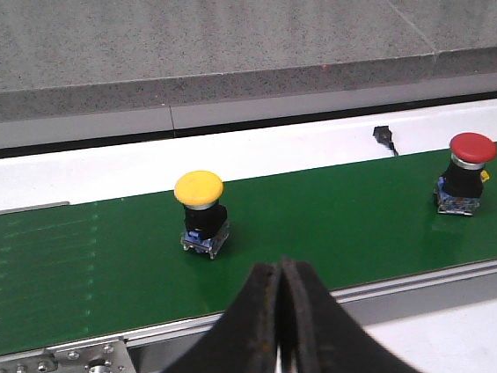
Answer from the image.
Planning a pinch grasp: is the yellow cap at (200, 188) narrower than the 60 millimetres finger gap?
Yes
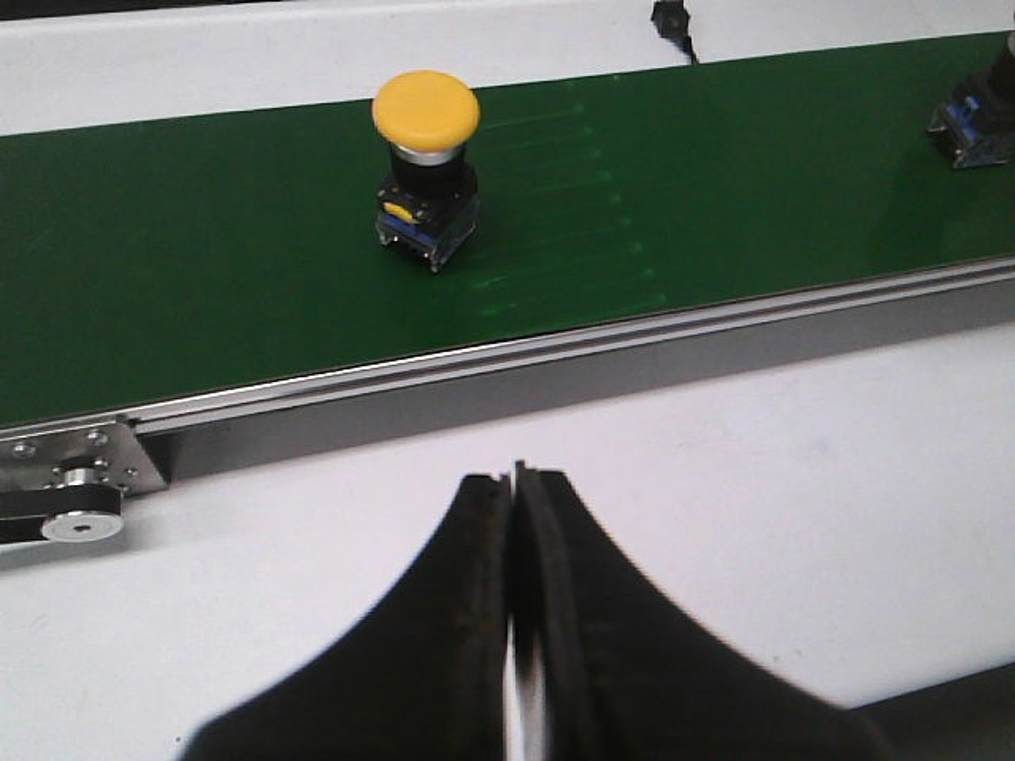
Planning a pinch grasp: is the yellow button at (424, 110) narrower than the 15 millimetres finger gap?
No
